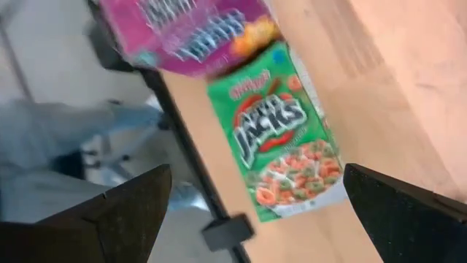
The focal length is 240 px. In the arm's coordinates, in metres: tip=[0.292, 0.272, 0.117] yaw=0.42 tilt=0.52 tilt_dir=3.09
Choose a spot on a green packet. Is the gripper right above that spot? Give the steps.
Green packet: at (279, 139)
Going straight down, the gripper lands at: (290, 148)
Offset right in the image: about -0.008 m
Offset up in the image: about 0.007 m
Image right, in the arm's axes = (cos(yaw), sin(yaw)) = (cos(0.42), sin(0.42)) = (0.913, 0.408)
Image up, in the arm's axes = (-sin(yaw), cos(yaw)) = (-0.408, 0.913)
Move = offset right * image right + offset up * image up = -0.008 * (0.913, 0.408) + 0.007 * (-0.408, 0.913) = (-0.010, 0.003) m
Goal = tip + move = (0.292, 0.272) + (-0.010, 0.003) = (0.282, 0.275) m
Distance to move = sqrt((-0.010)^2 + 0.003^2) = 0.010 m
Lined up (within 0.02 m)? 0.010 < 0.02, so yes
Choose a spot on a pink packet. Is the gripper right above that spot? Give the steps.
Pink packet: at (182, 36)
Going straight down, the gripper lands at: (290, 148)
Offset right in the image: about -0.042 m
Offset up in the image: about 0.066 m
Image right, in the arm's axes = (cos(yaw), sin(yaw)) = (cos(0.42), sin(0.42)) = (0.913, 0.408)
Image up, in the arm's axes = (-sin(yaw), cos(yaw)) = (-0.408, 0.913)
Move = offset right * image right + offset up * image up = -0.042 * (0.913, 0.408) + 0.066 * (-0.408, 0.913) = (-0.065, 0.043) m
Goal = tip + move = (0.292, 0.272) + (-0.065, 0.043) = (0.227, 0.315) m
Distance to move = sqrt((-0.065)^2 + 0.043^2) = 0.078 m
Lined up (within 0.02 m)? 0.078 >= 0.02, so no
